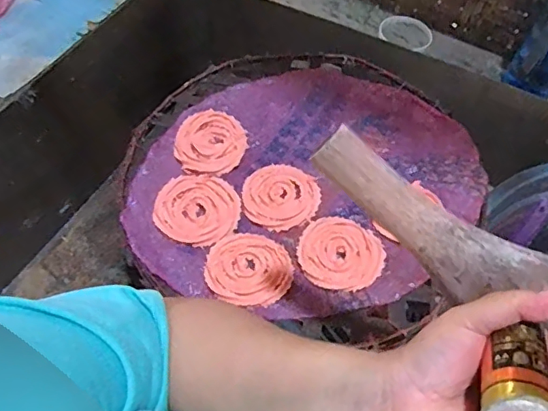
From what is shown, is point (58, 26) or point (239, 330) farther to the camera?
point (58, 26)

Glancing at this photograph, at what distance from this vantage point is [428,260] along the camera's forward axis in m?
0.305

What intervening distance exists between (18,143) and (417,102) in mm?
478

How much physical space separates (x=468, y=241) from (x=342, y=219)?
0.784ft

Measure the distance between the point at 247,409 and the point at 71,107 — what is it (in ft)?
1.600

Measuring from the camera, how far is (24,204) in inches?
26.11

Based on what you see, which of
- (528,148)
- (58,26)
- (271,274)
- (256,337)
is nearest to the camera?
(256,337)

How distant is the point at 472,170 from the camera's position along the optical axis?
563mm

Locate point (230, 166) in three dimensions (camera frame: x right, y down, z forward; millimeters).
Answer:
(-48, -43, 565)

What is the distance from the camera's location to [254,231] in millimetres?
521

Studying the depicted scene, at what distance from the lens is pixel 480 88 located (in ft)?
2.451

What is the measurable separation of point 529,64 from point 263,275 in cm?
52.7

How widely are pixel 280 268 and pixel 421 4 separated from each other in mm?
604

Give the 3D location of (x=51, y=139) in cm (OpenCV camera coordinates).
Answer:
(-28.2, -8.4, 65.1)

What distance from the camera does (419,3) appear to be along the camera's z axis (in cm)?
87.3

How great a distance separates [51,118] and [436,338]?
1.764 feet

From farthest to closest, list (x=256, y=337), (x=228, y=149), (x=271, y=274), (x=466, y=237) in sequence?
(x=228, y=149), (x=271, y=274), (x=256, y=337), (x=466, y=237)

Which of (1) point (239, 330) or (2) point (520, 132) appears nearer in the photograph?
(1) point (239, 330)

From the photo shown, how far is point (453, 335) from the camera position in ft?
0.908

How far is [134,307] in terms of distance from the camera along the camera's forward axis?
1.136 ft

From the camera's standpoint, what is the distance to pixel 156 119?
60.1cm

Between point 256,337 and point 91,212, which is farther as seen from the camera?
point 91,212

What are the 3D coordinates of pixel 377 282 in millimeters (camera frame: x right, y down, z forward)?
(99, 74, 492)
